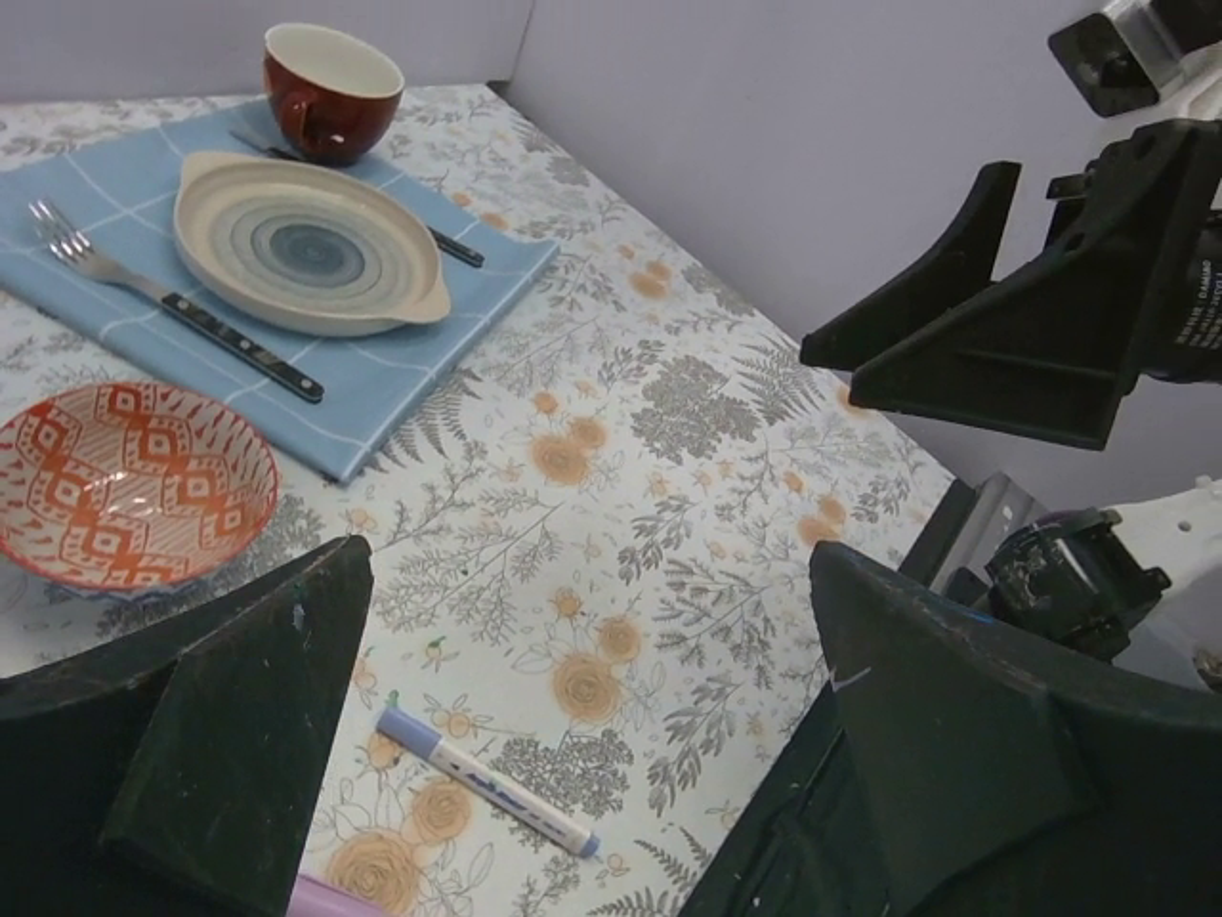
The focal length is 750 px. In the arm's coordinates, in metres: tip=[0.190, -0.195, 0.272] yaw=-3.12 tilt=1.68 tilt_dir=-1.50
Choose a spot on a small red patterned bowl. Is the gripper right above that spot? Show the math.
Small red patterned bowl: pixel (138, 486)
Going straight down, the gripper lands at: (355, 909)
Gap right in the picture ≈ -0.154 m
Gap up in the picture ≈ 0.168 m
Picture right, in the arm's axes = (cos(yaw), sin(yaw)) = (cos(-3.12), sin(-3.12)) = (-1.000, -0.022)
Picture up, in the arm's axes = (-sin(yaw), cos(yaw)) = (0.022, -1.000)
Move = gap right × picture right + gap up × picture up = -0.154 × (-1.000, -0.022) + 0.168 × (0.022, -1.000) = (0.158, -0.165) m
Goal = tip + move = (0.190, -0.195) + (0.158, -0.165) = (0.348, -0.360) m
Distance to move = √(0.158² + (-0.165)²) = 0.228 m
Lined up (within 0.02 m)? 0.228 ≥ 0.02, so no
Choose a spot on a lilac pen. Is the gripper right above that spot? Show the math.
Lilac pen: pixel (417, 736)
Going straight down, the gripper lands at: (355, 909)
Gap right in the picture ≈ 0.010 m
Gap up in the picture ≈ 0.074 m
Picture right, in the arm's axes = (cos(yaw), sin(yaw)) = (cos(-3.12), sin(-3.12)) = (-1.000, -0.022)
Picture up, in the arm's axes = (-sin(yaw), cos(yaw)) = (0.022, -1.000)
Move = gap right × picture right + gap up × picture up = 0.010 × (-1.000, -0.022) + 0.074 × (0.022, -1.000) = (-0.008, -0.074) m
Goal = tip + move = (0.190, -0.195) + (-0.008, -0.074) = (0.182, -0.269) m
Distance to move = √((-0.008)² + (-0.074)²) = 0.074 m
Lined up (within 0.02 m)? 0.074 ≥ 0.02, so no
